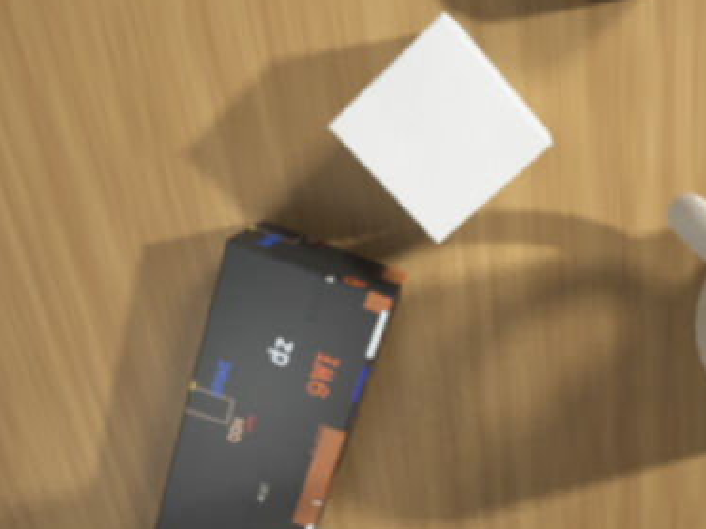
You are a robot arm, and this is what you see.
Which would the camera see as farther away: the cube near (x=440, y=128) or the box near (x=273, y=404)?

the box

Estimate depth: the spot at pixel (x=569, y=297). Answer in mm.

196 millimetres

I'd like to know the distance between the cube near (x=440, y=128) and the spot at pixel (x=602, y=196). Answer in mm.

62 millimetres

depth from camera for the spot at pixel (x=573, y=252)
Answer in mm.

192 millimetres

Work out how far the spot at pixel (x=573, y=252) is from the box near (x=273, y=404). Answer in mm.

102 millimetres

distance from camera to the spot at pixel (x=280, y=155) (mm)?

208 millimetres

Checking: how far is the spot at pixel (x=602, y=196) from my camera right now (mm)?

186 millimetres

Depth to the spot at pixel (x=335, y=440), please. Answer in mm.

200 millimetres

